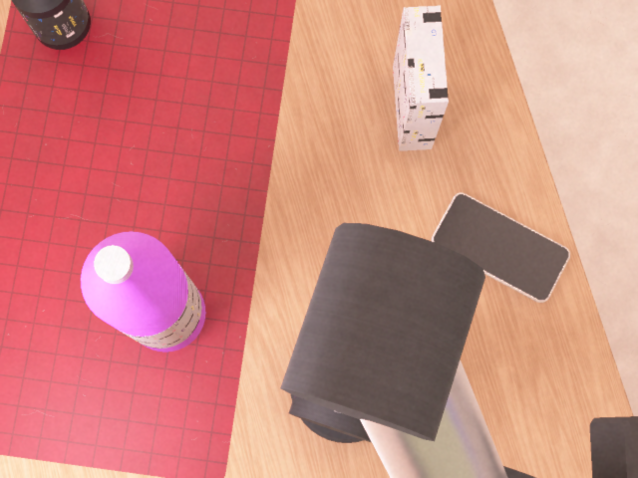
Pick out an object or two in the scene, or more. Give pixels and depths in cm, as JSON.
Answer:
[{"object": "bottle", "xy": [143, 292], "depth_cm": 90.8}]

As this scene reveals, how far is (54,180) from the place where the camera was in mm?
1204

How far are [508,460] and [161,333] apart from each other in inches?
16.15

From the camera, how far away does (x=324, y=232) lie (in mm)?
1191

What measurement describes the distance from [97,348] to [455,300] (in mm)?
670

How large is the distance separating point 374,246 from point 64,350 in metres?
0.671

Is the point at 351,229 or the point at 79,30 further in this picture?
the point at 79,30

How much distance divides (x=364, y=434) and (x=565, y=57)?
3.843 feet

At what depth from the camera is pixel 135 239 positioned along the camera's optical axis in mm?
932

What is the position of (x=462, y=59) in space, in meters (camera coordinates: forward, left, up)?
(1.233, -0.170, 0.214)

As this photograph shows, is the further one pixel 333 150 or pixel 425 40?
pixel 333 150

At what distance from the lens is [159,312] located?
936 millimetres

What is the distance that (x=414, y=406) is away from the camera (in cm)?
57.0

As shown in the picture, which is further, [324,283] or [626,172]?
[626,172]

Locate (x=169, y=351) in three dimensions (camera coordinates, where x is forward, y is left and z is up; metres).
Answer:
(1.157, 0.166, -0.125)

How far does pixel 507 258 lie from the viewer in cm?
117.6

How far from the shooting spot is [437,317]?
57.8 cm

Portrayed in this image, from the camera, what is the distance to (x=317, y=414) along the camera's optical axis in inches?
40.04
